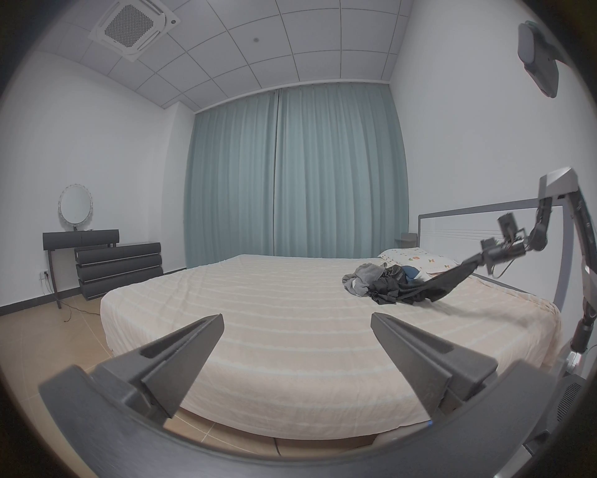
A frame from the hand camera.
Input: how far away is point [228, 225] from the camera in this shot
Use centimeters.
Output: 214.0 cm.
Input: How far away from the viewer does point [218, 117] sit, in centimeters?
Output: 212.9 cm.
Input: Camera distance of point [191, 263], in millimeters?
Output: 2333 mm.
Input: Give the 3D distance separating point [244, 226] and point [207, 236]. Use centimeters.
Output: 67.1 cm.
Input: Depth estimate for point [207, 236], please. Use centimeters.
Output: 222.5 cm.
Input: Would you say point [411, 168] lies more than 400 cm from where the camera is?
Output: No.
